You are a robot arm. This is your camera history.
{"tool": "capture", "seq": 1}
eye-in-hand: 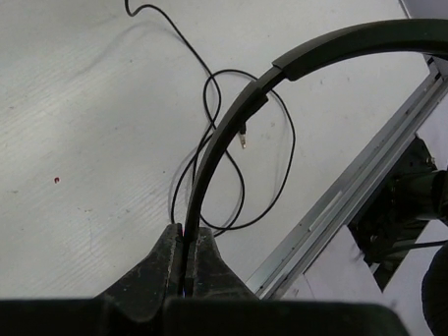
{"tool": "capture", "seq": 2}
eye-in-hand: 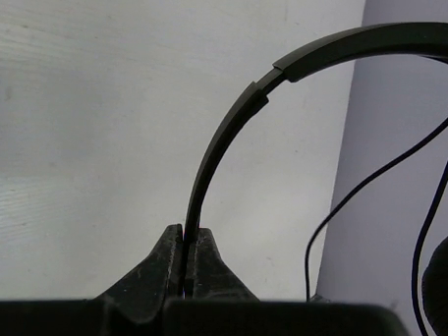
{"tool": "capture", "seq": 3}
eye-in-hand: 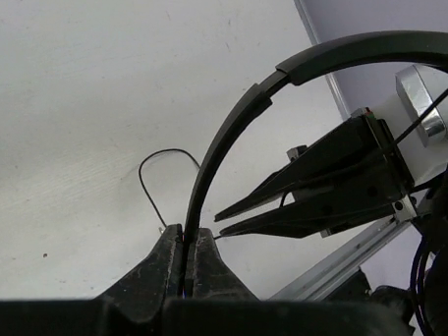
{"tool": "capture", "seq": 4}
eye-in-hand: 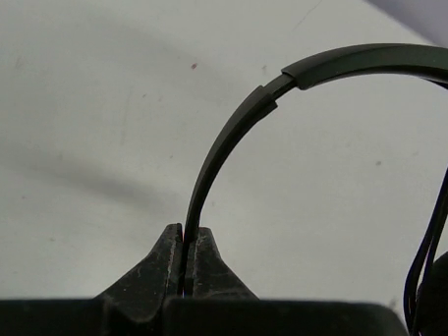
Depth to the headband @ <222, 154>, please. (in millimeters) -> ~120 mm
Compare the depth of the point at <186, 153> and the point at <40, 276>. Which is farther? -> the point at <186, 153>
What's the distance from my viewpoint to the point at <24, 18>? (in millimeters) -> ~380 mm
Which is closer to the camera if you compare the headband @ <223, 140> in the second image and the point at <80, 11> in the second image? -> the headband @ <223, 140> in the second image
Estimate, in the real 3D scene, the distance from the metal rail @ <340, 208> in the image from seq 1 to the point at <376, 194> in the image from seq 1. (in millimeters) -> ~67 mm
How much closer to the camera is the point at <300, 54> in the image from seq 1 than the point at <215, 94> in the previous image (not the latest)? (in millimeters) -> 468 mm
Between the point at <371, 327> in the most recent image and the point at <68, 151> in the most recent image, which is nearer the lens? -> the point at <371, 327> in the most recent image
